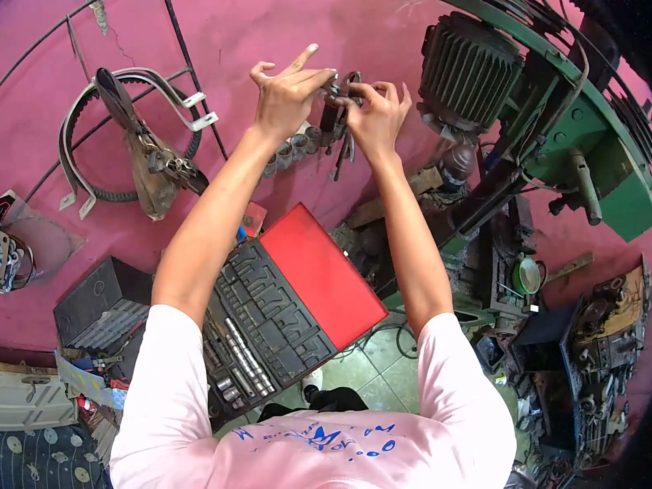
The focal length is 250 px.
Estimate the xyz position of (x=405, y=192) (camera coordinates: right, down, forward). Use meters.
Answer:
(0.121, -0.077, 0.362)

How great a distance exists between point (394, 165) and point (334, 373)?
123.7 centimetres

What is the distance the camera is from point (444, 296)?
339mm

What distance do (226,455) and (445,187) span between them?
1979mm

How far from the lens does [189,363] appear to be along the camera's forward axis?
20.9 cm

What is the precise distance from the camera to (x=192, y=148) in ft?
1.367

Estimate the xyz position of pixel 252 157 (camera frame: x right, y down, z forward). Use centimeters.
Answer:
(-9.5, -11.5, 30.8)

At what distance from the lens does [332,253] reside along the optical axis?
0.651 metres

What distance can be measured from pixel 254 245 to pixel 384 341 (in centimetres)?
101.0

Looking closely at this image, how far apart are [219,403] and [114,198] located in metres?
0.547

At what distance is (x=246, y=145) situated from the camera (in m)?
0.307

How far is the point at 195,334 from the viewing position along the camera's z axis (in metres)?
0.235

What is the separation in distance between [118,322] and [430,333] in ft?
2.330

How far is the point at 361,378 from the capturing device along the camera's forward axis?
4.137 ft

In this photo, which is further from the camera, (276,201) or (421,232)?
(276,201)

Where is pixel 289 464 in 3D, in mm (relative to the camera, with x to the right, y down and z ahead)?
(-25, 200, 162)

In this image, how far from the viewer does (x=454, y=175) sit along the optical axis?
1564 millimetres

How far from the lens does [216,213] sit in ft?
0.939

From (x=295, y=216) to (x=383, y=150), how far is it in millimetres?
377
